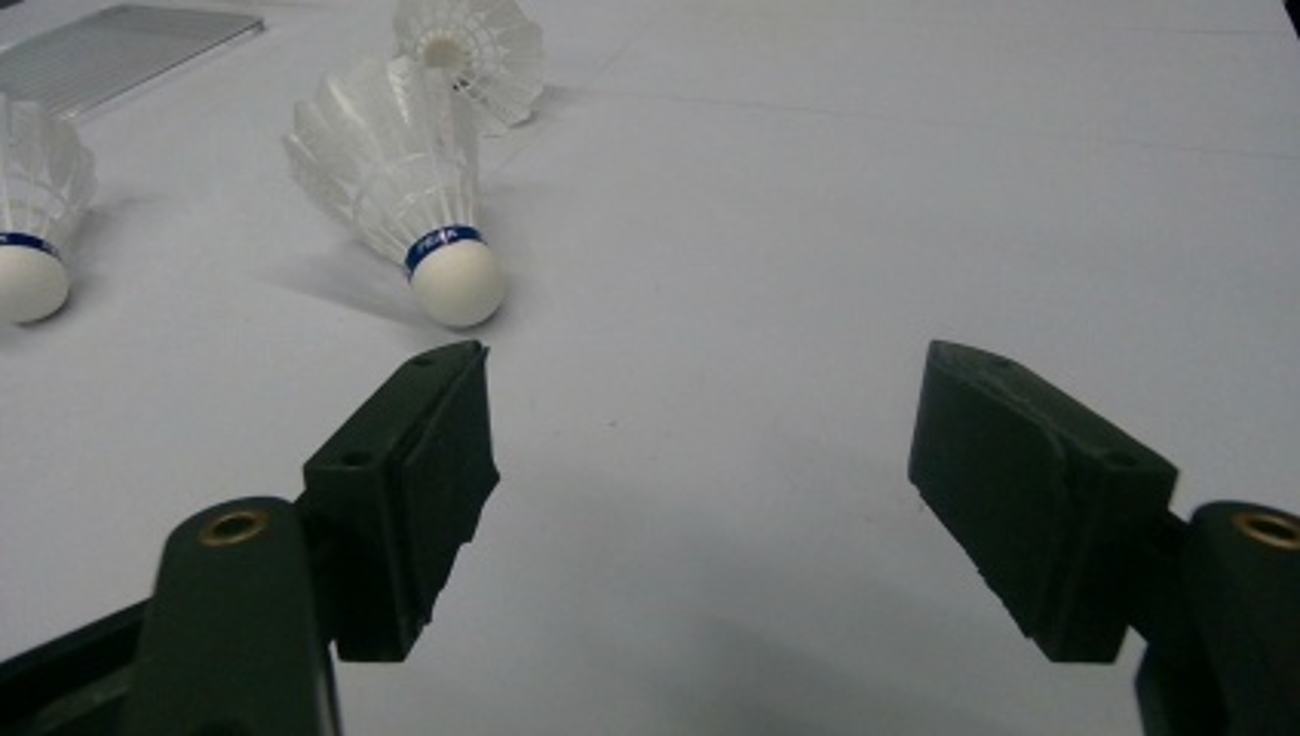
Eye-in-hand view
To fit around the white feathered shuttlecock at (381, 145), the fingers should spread 0.067 m.
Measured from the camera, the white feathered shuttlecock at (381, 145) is 0.193 m away.
